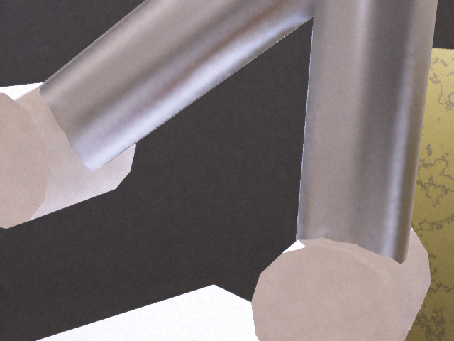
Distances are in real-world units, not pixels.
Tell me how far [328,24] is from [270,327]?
0.665ft

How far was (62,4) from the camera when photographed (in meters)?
2.742

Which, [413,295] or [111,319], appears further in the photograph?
[111,319]

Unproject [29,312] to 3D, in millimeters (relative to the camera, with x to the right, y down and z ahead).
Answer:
(-815, 584, 2835)

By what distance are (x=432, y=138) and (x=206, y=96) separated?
2.159 metres

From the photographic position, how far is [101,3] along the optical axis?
2800 millimetres

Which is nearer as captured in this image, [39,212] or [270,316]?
[270,316]

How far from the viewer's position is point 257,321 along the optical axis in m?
0.466

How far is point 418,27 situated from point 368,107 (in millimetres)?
57

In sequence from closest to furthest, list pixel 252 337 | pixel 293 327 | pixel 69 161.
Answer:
pixel 293 327
pixel 69 161
pixel 252 337

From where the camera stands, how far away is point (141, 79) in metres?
0.468

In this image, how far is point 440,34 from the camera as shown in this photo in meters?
3.479

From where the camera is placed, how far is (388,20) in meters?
0.413

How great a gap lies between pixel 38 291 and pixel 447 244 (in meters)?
2.349

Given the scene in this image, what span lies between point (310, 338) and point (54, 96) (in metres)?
0.246

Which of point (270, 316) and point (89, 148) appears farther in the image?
point (89, 148)

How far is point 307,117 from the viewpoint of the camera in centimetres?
45.8

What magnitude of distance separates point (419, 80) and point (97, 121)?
8.68 inches

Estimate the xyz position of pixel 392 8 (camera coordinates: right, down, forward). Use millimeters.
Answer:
(99, -97, 411)

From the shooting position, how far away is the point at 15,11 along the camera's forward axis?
2.682 meters

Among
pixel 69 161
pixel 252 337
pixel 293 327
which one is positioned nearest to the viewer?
pixel 293 327

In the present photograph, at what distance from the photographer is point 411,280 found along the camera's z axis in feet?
1.515

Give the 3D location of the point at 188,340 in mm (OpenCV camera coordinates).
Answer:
(-42, 184, 744)
